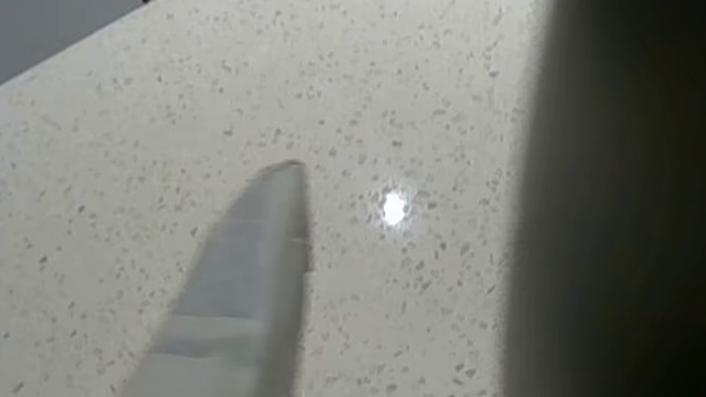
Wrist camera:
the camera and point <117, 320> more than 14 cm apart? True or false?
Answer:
True
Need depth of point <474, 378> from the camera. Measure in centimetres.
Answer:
26.9 cm
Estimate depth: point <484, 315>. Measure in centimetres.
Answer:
28.4 cm
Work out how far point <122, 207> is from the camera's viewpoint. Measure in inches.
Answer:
14.1 in
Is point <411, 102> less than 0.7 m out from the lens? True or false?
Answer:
True
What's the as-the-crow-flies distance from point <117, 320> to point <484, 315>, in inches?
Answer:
5.7 in
